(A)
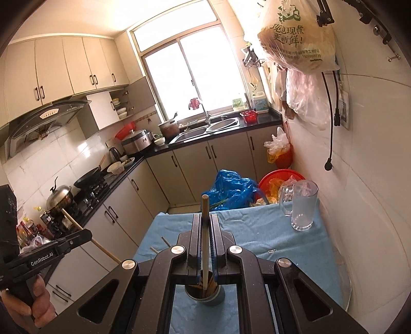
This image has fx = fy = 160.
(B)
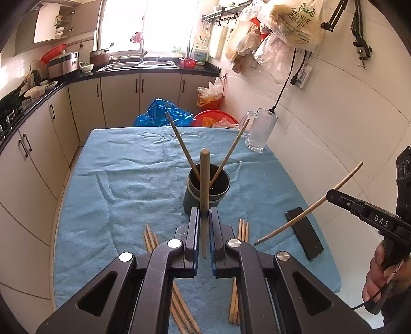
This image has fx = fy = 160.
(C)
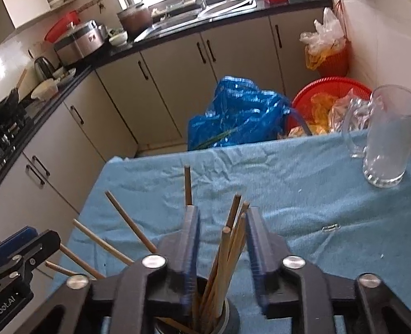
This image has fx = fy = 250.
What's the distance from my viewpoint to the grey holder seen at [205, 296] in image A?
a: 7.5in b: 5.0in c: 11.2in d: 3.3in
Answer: c
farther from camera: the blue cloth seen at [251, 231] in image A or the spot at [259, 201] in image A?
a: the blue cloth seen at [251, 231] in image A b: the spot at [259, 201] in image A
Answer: b
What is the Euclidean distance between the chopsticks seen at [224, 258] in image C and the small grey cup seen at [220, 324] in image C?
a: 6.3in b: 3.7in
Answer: b
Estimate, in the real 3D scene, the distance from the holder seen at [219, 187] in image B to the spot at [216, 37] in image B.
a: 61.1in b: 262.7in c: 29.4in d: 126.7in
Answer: a
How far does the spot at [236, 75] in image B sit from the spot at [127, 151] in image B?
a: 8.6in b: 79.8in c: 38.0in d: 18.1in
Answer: c
